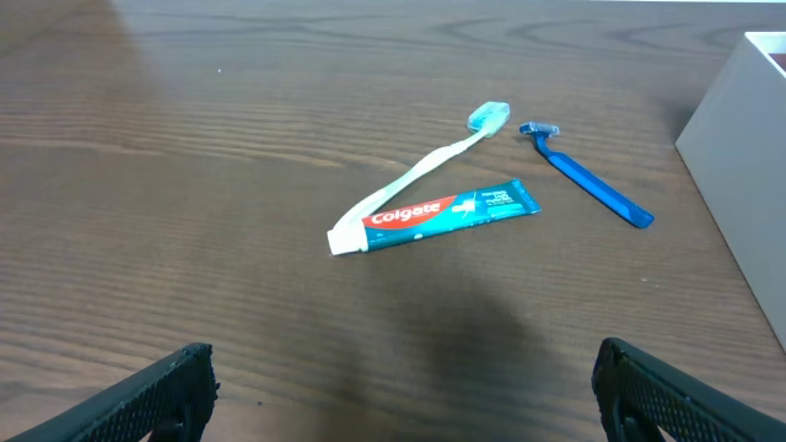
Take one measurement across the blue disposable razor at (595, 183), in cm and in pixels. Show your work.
Actual size ~ 11.7 cm
Edge pixels: (529, 122), (642, 227)
Size in pixels = sqrt((642 - 529)**2 + (227 - 122)**2) = 154 px
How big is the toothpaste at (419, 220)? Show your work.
Actual size ~ 14.3 cm
Edge pixels: (330, 241), (530, 195)
Size in pixels = sqrt((530 - 330)**2 + (241 - 195)**2) = 205 px
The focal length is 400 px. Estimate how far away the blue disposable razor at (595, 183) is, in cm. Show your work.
Distance = focal length * actual size / size in pixels = 400 * 11.7 / 154 = 30.4 cm
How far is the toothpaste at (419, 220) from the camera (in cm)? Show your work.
Distance = focal length * actual size / size in pixels = 400 * 14.3 / 205 = 27.9 cm
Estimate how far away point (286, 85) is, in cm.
40.4
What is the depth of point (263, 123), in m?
0.365
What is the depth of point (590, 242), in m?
0.265
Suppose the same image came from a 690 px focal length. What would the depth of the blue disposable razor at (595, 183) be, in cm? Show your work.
Distance = focal length * actual size / size in pixels = 690 * 11.7 / 154 = 52.4 cm
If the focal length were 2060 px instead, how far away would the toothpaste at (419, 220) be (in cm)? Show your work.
Distance = focal length * actual size / size in pixels = 2060 * 14.3 / 205 = 143.7 cm
